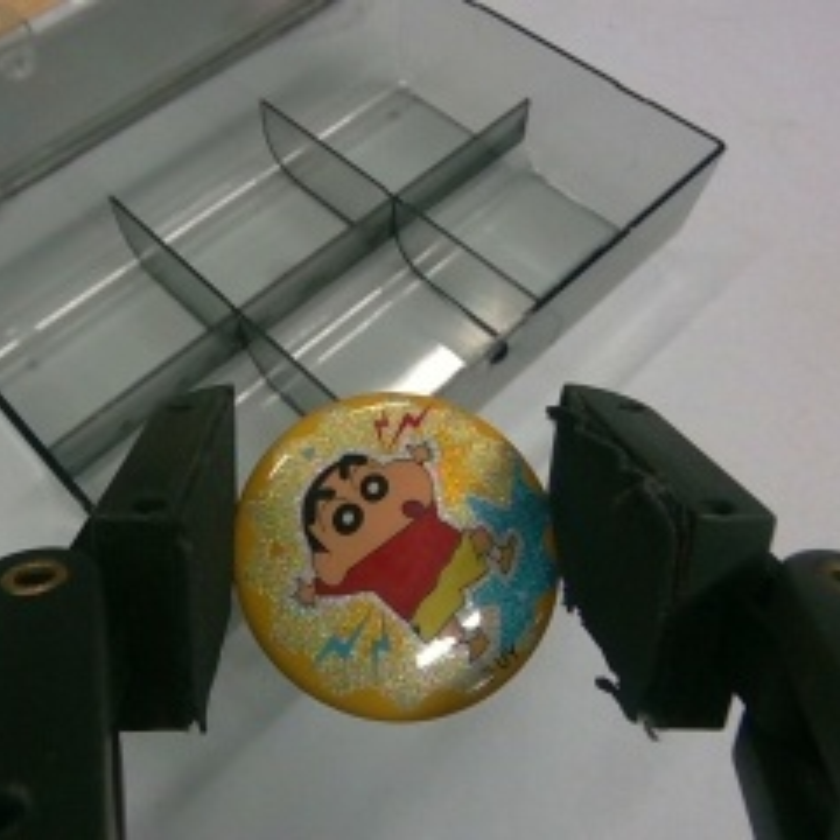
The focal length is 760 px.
estimated width of the round badge (mm) = 37
range to the round badge (mm) = 87
